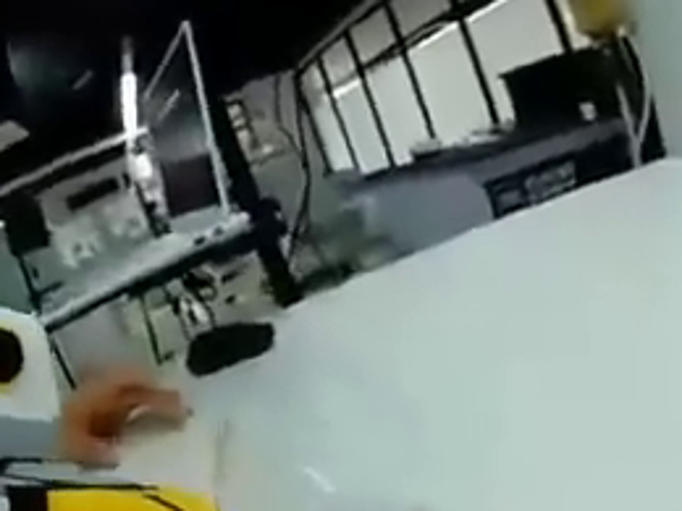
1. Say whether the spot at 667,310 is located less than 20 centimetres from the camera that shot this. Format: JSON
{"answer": false}
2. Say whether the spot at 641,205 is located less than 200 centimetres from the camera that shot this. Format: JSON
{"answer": true}
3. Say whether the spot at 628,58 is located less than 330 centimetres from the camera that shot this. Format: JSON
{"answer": true}
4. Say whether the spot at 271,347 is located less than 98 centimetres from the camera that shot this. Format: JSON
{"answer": true}
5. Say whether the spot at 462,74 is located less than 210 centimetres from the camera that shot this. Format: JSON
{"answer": false}
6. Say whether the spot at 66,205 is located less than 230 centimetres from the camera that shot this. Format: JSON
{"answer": false}
